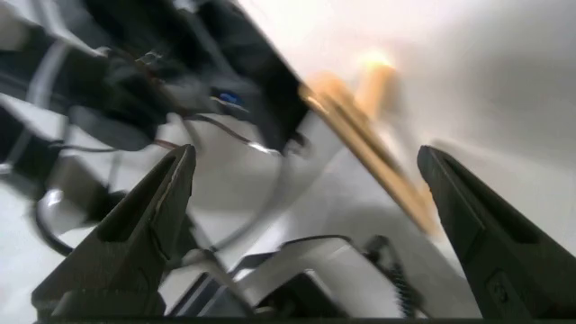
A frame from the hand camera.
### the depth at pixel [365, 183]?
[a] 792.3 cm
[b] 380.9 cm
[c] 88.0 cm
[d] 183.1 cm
[c]

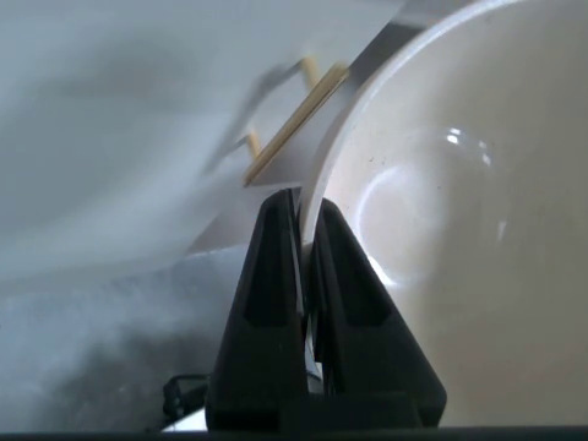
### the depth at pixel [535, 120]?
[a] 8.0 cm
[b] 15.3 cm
[b]

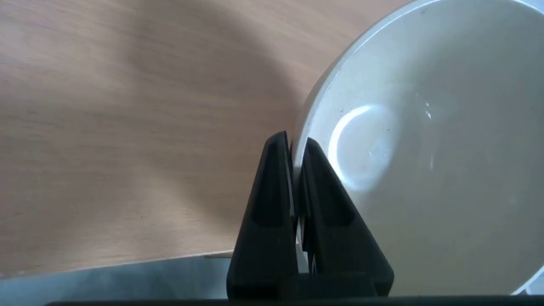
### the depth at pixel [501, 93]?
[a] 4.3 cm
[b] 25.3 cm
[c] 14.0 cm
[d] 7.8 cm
[c]

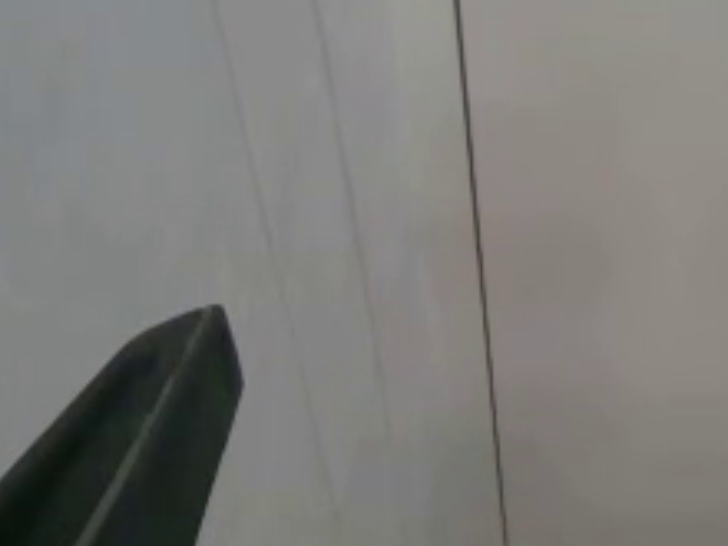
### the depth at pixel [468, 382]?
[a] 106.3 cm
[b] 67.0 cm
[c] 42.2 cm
[b]

